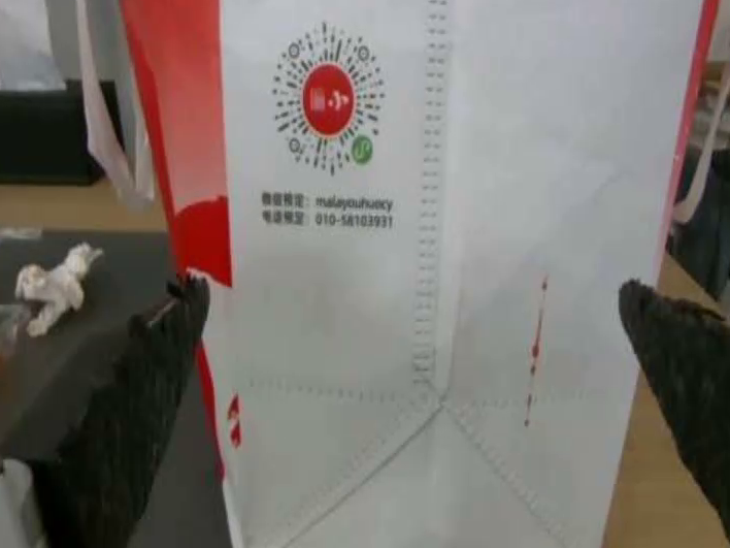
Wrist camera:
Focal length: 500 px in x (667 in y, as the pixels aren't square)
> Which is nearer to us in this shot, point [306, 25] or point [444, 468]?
point [306, 25]
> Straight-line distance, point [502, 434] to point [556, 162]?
roughly 3.9 inches
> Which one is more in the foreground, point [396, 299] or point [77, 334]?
point [396, 299]
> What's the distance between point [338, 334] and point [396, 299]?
roughly 1.2 inches
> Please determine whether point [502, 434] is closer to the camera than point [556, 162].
no
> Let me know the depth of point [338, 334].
roughly 9.0 inches
